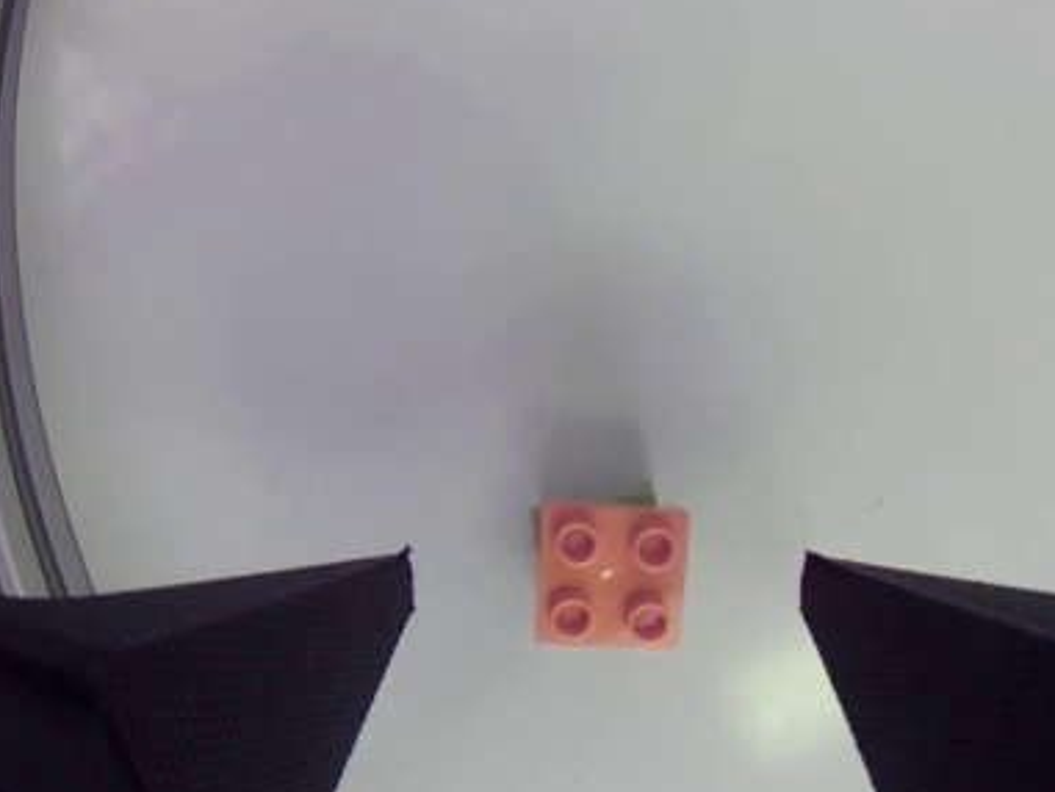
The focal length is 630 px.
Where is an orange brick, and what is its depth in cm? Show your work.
Pixel: (613, 577)
Edge pixels: (539, 571), (682, 577)
Size in pixels = sqrt((682 - 539)**2 + (577 - 571)**2) = 143 px
Physical size ~ 3.1 cm
Depth = focal length * physical size / size in pixels = 630 * 3.1 / 143 = 13.7 cm
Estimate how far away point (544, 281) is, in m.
0.17
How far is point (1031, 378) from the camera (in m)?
0.17
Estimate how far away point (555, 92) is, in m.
0.17
